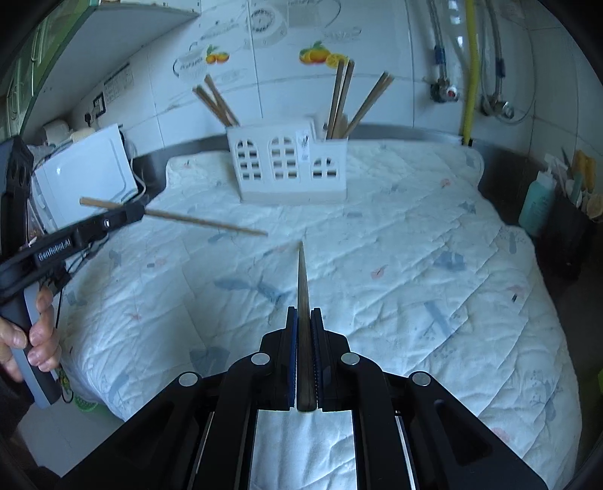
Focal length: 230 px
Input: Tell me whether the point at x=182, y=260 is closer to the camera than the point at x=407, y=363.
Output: no
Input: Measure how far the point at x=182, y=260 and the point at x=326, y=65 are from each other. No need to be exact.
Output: 0.45 m
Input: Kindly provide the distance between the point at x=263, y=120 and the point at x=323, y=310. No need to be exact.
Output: 0.45 m
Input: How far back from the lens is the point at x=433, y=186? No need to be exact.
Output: 0.41 m
